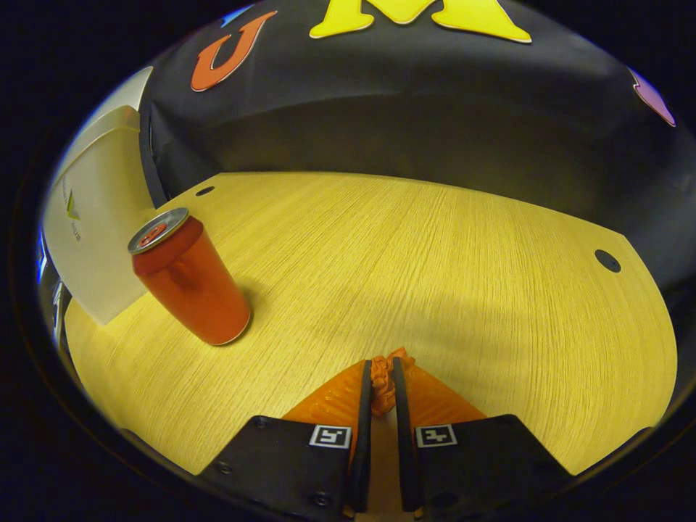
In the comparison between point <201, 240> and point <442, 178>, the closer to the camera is point <201, 240>.
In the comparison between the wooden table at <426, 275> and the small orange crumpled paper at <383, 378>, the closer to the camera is the small orange crumpled paper.
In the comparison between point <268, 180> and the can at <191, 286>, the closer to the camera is the can at <191, 286>.
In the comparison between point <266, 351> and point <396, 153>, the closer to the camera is point <266, 351>.
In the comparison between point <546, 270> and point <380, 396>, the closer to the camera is point <380, 396>.
